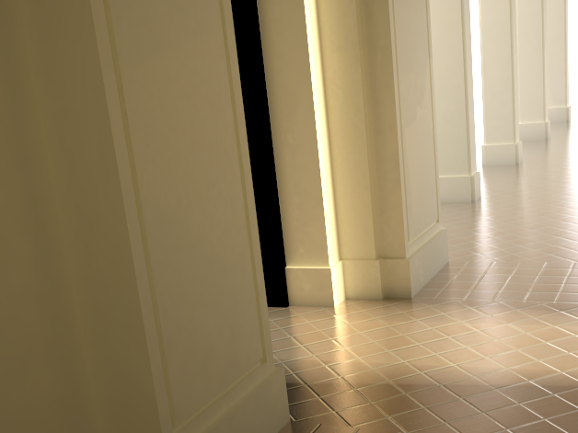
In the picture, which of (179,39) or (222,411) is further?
(222,411)

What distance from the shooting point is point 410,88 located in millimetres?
8581

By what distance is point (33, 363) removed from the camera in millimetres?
4219

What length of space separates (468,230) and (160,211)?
24.7 feet

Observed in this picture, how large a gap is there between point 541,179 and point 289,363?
912cm

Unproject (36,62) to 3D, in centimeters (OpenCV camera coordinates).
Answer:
(-131, -79, 427)

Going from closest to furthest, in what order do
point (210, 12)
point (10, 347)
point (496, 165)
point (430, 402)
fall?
point (10, 347)
point (210, 12)
point (430, 402)
point (496, 165)

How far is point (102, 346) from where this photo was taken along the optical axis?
4519 mm

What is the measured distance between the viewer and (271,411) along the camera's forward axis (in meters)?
5.56

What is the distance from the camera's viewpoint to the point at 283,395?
573 centimetres

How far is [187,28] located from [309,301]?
4.32m

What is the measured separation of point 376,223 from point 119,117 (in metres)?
4.70

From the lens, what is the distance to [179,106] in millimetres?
4722

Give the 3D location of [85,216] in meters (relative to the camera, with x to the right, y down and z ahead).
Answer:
(-1.10, 0.00, 4.36)

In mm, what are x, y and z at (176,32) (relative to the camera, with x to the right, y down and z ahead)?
(-642, -1038, 4707)

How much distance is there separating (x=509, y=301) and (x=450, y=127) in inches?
226

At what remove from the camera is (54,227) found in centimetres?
440

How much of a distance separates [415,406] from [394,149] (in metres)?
3.19

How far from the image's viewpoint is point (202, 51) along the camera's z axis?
16.3 feet

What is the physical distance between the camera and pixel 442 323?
7.60 meters

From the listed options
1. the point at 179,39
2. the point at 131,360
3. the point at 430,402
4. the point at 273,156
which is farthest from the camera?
the point at 273,156

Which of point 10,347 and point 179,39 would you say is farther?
point 179,39
